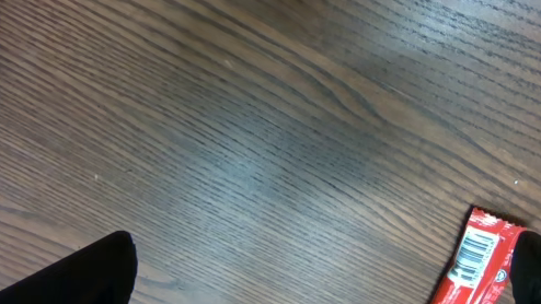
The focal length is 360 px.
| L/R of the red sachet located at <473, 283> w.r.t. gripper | right |
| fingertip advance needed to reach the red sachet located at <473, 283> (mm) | 65 |
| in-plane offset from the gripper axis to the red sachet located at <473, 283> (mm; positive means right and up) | [86, -91] |
